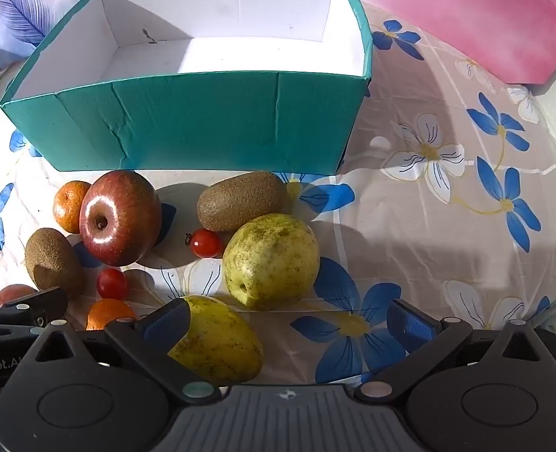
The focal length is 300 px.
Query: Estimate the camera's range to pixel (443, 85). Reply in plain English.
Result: It's 12.3 inches away.
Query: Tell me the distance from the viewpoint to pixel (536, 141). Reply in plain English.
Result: Approximately 11.5 inches.
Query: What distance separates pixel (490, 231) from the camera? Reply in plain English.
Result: Depth: 9.5 inches.
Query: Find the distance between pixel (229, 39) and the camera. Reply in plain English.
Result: The camera is 12.5 inches from pixel (229, 39).
